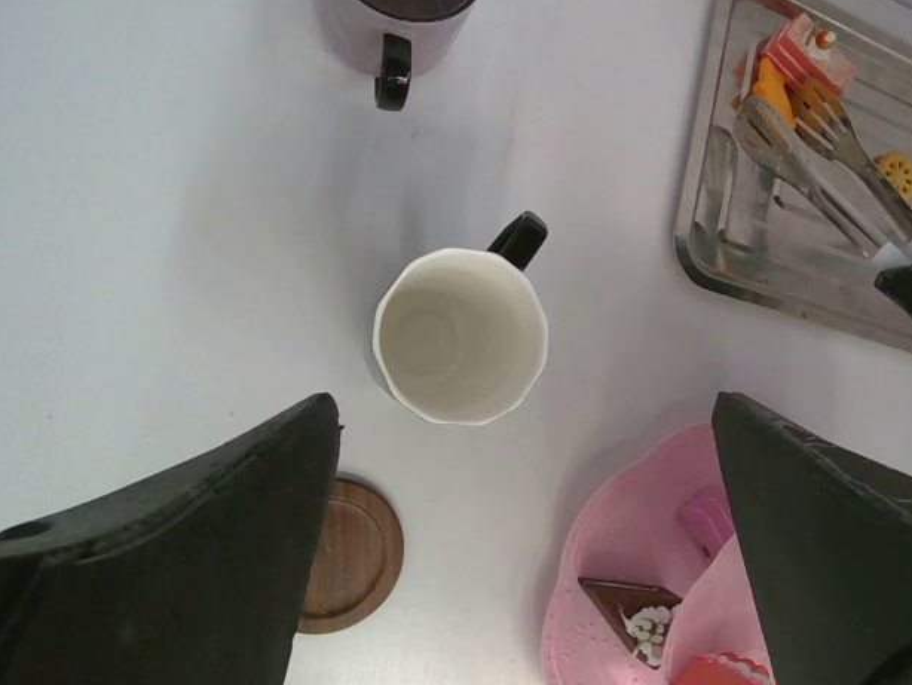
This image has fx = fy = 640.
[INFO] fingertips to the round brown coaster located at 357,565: 28.1 cm.
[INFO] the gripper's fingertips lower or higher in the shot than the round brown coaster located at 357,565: Higher.
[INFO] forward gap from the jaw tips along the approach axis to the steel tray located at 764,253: 28.0 cm.
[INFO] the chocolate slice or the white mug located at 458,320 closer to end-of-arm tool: The white mug.
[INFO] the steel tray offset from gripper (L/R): 18.2 cm right.
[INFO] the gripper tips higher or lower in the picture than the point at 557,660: Higher.
